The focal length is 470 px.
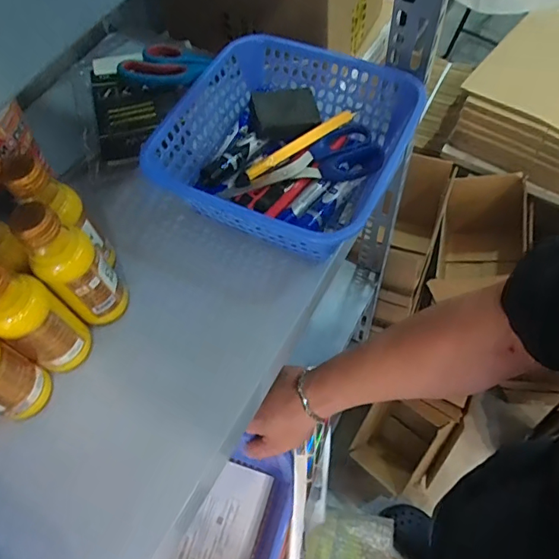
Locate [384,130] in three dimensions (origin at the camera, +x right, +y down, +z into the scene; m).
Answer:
(0.100, -0.141, 0.446)

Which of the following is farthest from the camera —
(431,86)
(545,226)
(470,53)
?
(470,53)

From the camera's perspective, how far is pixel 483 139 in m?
0.852

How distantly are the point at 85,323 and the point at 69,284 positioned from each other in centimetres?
5.8

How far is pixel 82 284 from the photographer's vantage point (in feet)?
1.111

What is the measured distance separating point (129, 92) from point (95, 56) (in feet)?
0.260

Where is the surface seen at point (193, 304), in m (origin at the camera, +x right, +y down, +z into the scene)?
(-0.073, 0.021, 0.400)

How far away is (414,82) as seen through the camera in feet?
1.328

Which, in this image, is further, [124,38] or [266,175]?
[124,38]

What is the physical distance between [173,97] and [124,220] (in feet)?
0.519

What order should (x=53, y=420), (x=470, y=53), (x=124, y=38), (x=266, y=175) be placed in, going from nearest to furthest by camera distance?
(x=53, y=420), (x=266, y=175), (x=124, y=38), (x=470, y=53)

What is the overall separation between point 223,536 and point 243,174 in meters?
0.428

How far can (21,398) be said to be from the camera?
0.340 meters

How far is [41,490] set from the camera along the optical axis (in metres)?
0.338

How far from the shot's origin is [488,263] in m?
0.952

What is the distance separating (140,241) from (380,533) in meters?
0.819

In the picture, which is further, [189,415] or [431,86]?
[431,86]

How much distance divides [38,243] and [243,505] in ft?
1.391

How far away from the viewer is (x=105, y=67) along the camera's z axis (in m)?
0.527

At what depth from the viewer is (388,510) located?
122.9cm

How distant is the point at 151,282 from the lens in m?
0.409

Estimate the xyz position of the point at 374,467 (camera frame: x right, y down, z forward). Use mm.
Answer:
(240, 478, 1196)

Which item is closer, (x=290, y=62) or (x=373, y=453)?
(x=290, y=62)
